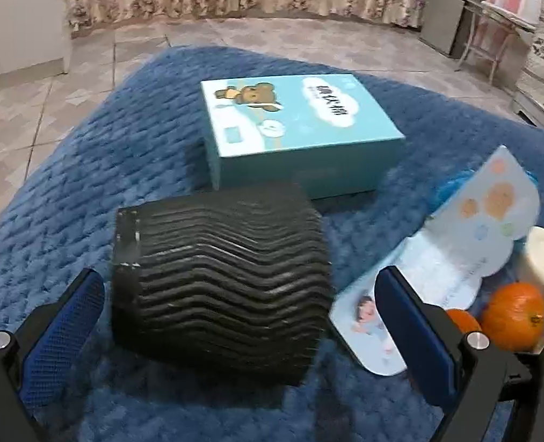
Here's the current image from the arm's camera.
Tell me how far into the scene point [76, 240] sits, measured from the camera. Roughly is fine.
Approximately 6 inches.
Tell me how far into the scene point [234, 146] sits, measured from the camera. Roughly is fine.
Approximately 6 inches.
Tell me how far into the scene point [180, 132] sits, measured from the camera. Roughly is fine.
Approximately 9 inches.
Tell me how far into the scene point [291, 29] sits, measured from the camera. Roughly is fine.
Approximately 75 inches.
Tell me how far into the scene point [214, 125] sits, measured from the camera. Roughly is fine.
Approximately 6 inches.
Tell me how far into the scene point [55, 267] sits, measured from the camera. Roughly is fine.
Approximately 6 inches.
